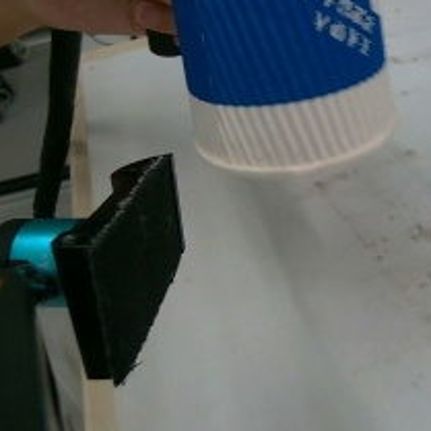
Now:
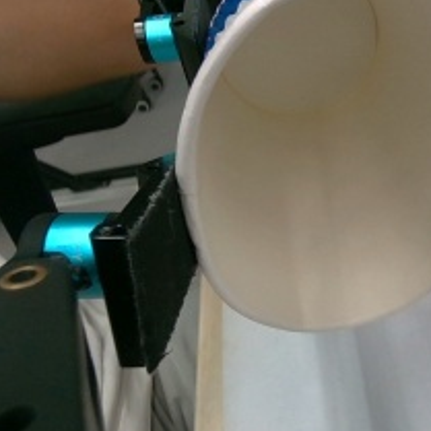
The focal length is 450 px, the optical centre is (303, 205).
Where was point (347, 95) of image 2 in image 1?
hidden
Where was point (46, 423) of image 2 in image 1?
on the gripper
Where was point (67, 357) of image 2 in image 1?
on the gripper
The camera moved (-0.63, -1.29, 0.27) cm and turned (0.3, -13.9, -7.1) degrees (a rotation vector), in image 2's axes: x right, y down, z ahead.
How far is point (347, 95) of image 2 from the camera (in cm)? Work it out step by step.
Same point in image 1: hidden, so can't triangulate
Depth by eye ≈ 16.0 cm
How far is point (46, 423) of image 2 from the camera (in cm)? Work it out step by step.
Same point in image 1: it moves with the camera, so can't triangulate
Depth by eye ≈ 4.6 cm
